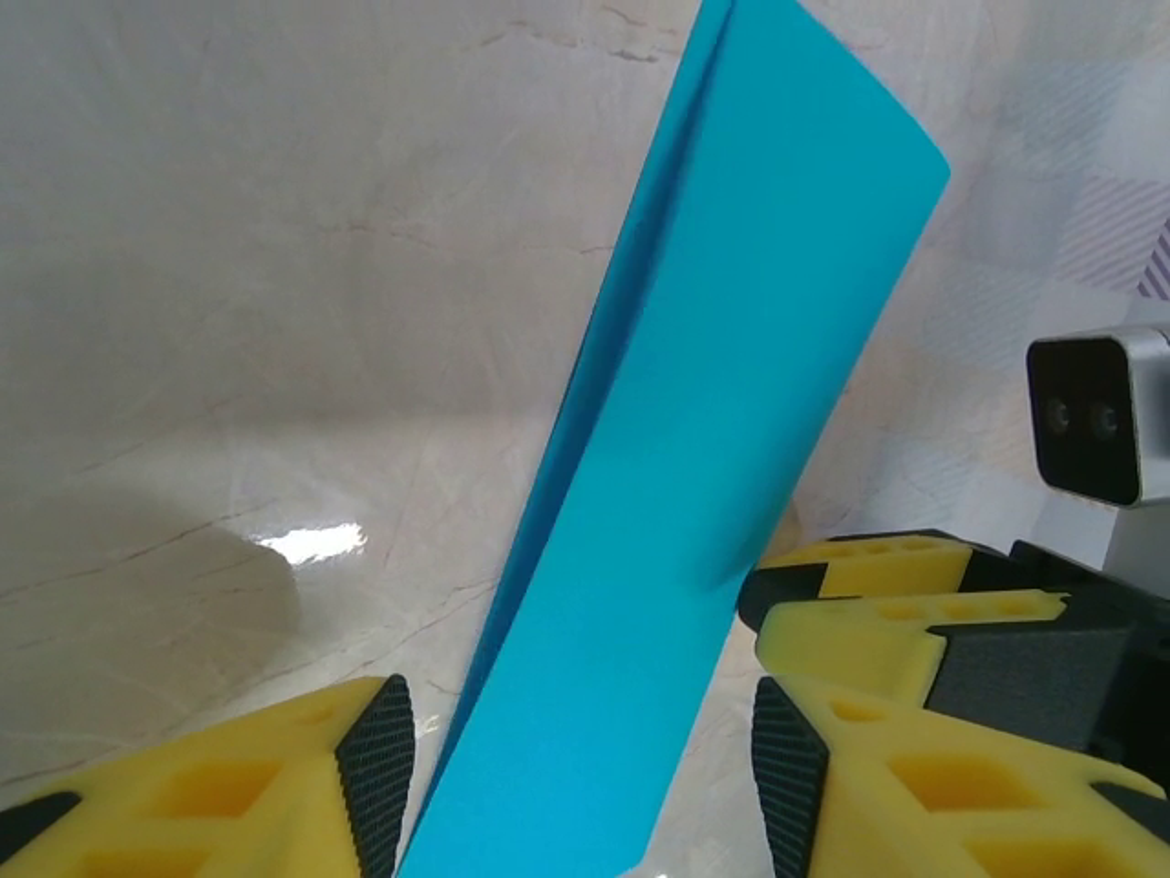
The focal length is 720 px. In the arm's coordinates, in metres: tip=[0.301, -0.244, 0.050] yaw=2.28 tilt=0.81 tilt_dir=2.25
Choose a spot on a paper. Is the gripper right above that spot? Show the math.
Paper: at (732, 421)
Spot straight below the gripper: (430, 602)
Error right in the picture ~ 0.081 m
Error up in the picture ~ 0.003 m
Picture right, in the arm's axes = (cos(yaw), sin(yaw)) = (cos(2.28), sin(2.28)) = (-0.651, 0.759)
Picture up, in the arm's axes = (-sin(yaw), cos(yaw)) = (-0.759, -0.651)
Move = error right * picture right + error up * picture up = 0.081 * (-0.651, 0.759) + 0.003 * (-0.759, -0.651) = (-0.055, 0.060) m
Target = tip + move = (0.301, -0.244) + (-0.055, 0.060) = (0.246, -0.184) m
Distance to move = sqrt((-0.055)**2 + 0.060**2) = 0.081 m
Lined up (within 0.02 m)? 0.081 >= 0.02, so no
